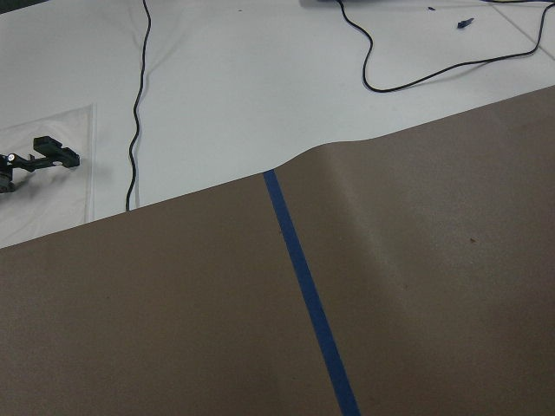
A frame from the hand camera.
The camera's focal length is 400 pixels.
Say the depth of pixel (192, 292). 29.4 centimetres.
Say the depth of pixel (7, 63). 70.1 centimetres.
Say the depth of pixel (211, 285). 29.5 centimetres.
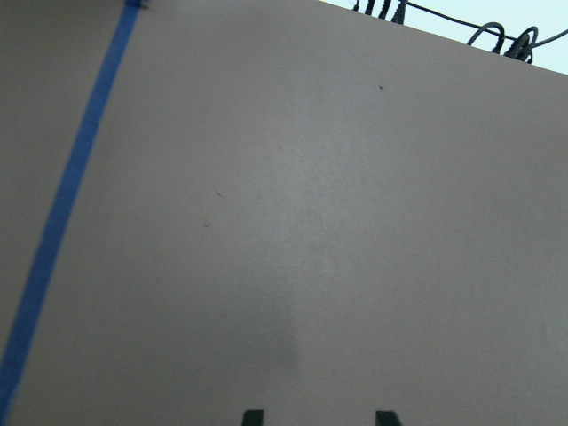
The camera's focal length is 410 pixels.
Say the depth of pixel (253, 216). 24.2 centimetres.
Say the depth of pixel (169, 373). 19.6 centimetres.
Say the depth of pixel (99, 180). 22.6 centimetres.
